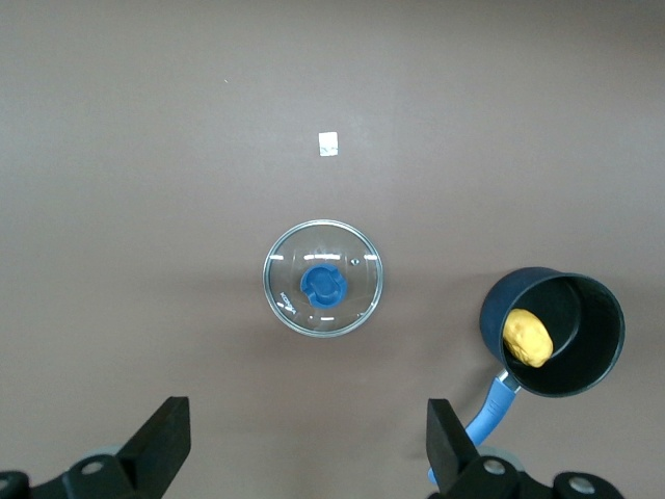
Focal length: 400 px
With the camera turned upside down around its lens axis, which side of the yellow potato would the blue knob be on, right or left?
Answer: right
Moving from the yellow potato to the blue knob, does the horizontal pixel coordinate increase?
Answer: no
